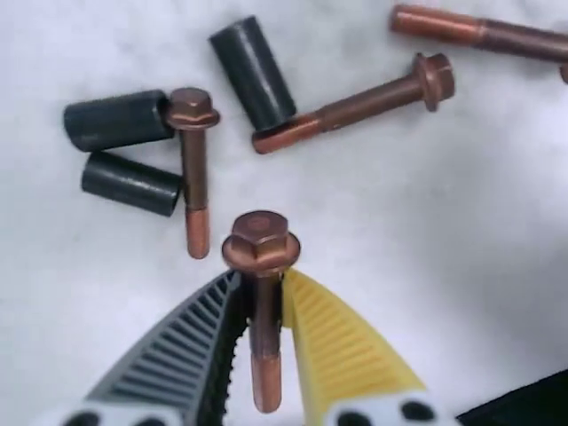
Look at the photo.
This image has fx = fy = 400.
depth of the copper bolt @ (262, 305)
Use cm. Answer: 11.8
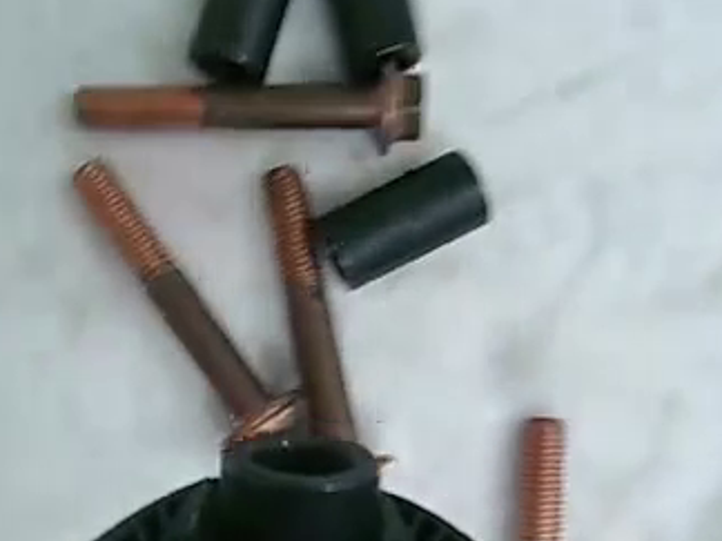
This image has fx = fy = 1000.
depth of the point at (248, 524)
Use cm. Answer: 11.6
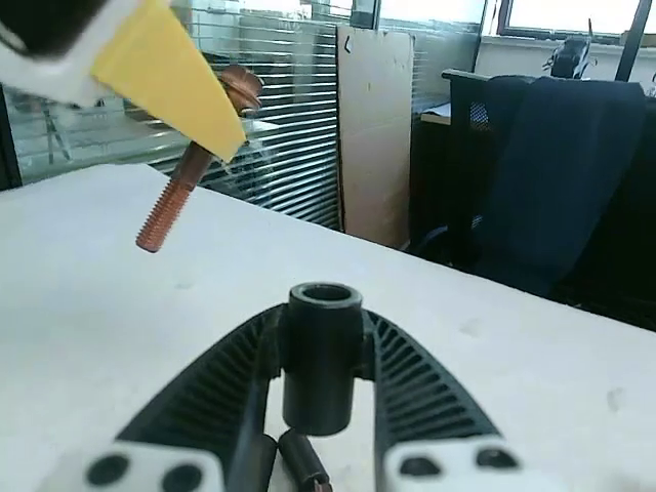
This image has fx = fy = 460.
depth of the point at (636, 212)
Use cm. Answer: 63.2
